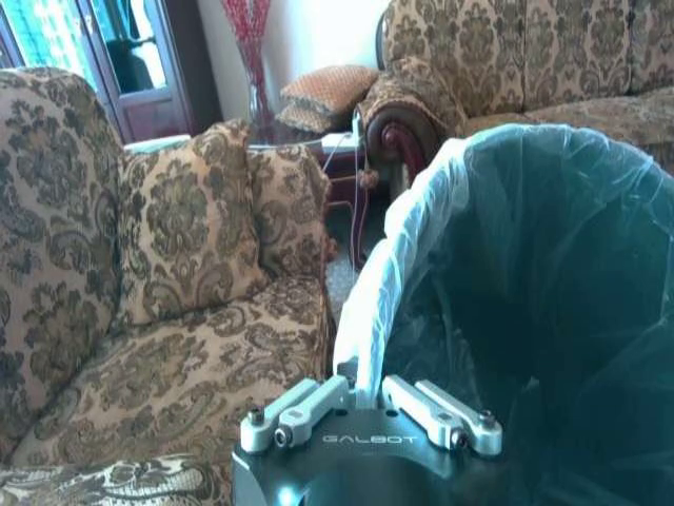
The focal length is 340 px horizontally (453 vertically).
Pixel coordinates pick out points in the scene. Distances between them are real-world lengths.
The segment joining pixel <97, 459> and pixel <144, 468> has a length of 31.9 centimetres.
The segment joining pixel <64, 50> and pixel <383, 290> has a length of 250.1 centimetres.
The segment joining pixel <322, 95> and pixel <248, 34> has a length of 63.2 centimetres.
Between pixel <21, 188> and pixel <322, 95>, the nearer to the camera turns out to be pixel <21, 188>.
